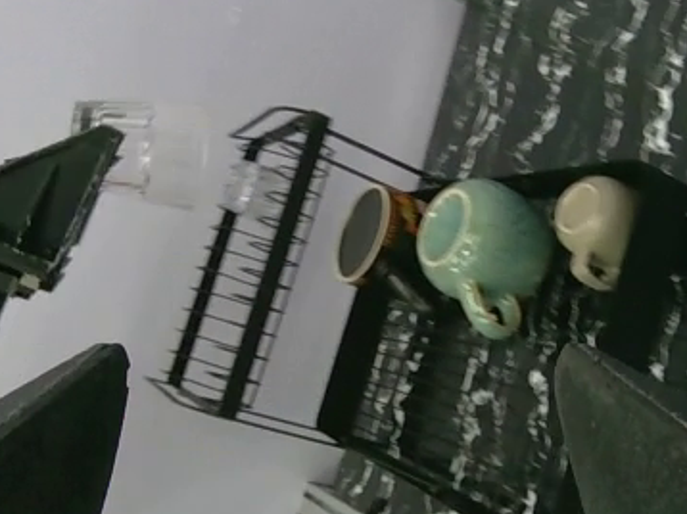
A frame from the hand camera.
1. Check which of the point at 384,171 and the point at 534,77 is farther from the camera. Answer in a sentence.
In terms of distance to the camera, between the point at 384,171 and the point at 534,77 the larger belongs to the point at 384,171.
2. What depth does the camera see the point at 501,292 at in cm? Answer in a sentence.
From the viewpoint of this photo, the point at 501,292 is 62.7 centimetres away.
3. What's nearer the camera in this picture, the point at 398,117 or the point at 23,470? Answer in a sentence.
In the comparison between the point at 398,117 and the point at 23,470, the closer to the camera is the point at 23,470.
4. Let me know the depth of the point at 388,52. Answer in cm. Answer in a sentence.
The depth at the point at 388,52 is 103.8 centimetres.
5. the depth at the point at 258,89 in cm? Answer in a sentence.
The point at 258,89 lies at roughly 95.8 centimetres from the camera.
6. how far away is the point at 23,470 from the point at 388,52
Answer in cm. Answer in a sentence.
Measured in 3D, the distance from the point at 388,52 to the point at 23,470 is 99.2 centimetres.
